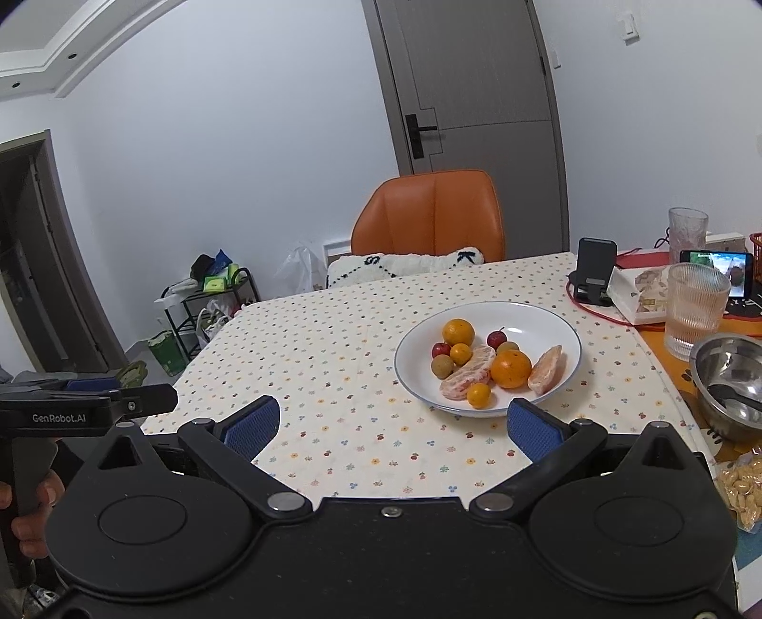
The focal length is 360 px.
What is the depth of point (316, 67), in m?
1.49
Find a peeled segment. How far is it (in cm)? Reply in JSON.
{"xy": [546, 370], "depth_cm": 31.4}
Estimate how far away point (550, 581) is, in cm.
3.6
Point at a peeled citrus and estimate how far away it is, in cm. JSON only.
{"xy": [469, 372], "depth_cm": 36.6}
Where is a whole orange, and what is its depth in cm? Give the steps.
Position in the image: (511, 369)
Endpoints: (501, 388), (520, 351)
Apparent size = √((520 − 501)² + (388 − 351)²) = 42 px
Physical size ≈ 4.2 cm
Distance from the camera = focal length × physical size / apparent size = 360 × 4.2 / 42 = 36.0 cm
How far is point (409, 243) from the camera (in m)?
1.03
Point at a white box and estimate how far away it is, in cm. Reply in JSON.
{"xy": [636, 293], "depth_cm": 37.4}
